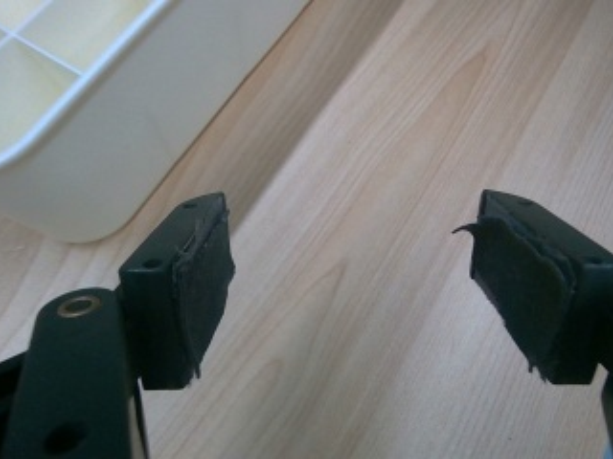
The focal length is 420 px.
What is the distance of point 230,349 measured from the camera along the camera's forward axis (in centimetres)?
16.9

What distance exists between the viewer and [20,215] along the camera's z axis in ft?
0.46

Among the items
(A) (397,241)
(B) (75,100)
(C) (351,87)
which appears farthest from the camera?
(C) (351,87)

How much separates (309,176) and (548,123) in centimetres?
12.6

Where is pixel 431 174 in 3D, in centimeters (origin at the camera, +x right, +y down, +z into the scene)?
(6.0, -2.6, 19.5)

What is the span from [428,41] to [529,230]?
0.18 metres

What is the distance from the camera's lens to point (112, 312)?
0.07 meters

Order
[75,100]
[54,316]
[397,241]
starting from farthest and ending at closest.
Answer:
[397,241], [75,100], [54,316]

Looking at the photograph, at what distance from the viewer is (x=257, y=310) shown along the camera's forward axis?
17.4 centimetres

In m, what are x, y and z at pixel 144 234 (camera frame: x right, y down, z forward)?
(-0.071, 0.002, 0.186)

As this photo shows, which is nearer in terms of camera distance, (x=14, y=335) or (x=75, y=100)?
(x=75, y=100)

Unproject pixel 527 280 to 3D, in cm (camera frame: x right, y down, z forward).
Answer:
(4.3, 1.0, 7.9)

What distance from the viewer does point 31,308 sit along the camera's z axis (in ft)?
0.58

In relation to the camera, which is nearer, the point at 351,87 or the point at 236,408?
the point at 236,408

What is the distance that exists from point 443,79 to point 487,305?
11.9 centimetres

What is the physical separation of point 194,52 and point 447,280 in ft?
0.45

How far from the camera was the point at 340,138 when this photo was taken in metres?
0.20

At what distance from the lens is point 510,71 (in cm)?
21.7

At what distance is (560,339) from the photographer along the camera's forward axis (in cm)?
7.1

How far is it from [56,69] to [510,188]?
0.20 meters

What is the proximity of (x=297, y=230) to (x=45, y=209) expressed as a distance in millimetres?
95

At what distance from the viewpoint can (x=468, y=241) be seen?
18.4 centimetres

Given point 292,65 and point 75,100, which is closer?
point 75,100
